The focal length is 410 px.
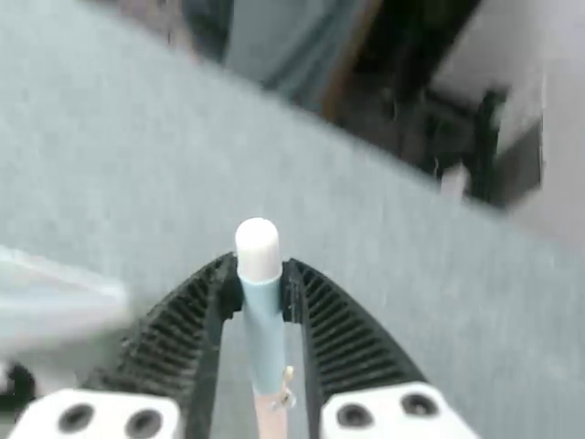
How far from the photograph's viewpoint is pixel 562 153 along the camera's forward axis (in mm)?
1156

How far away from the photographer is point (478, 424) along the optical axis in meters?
0.351

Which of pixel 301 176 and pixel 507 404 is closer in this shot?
pixel 507 404

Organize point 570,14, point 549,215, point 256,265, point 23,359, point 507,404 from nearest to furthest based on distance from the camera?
point 256,265
point 23,359
point 507,404
point 549,215
point 570,14

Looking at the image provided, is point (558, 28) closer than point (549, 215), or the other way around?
point (549, 215)

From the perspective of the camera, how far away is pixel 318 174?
466 mm

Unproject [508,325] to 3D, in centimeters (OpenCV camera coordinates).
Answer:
(22.0, 10.8, 41.5)

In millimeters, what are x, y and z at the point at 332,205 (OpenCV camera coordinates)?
(48, -12, 446)

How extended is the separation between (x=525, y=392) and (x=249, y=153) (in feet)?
1.168

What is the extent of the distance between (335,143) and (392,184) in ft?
0.277

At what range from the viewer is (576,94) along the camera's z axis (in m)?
1.215

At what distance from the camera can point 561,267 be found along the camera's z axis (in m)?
0.475

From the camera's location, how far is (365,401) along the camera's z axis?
0.075m

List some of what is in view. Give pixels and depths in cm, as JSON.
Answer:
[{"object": "pen", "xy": [260, 312], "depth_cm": 13.5}]

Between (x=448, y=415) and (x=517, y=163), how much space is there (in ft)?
4.639

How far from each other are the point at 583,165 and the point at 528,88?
19.11 inches

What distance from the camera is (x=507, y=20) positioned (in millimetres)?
1369

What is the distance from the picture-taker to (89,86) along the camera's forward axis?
0.458 m
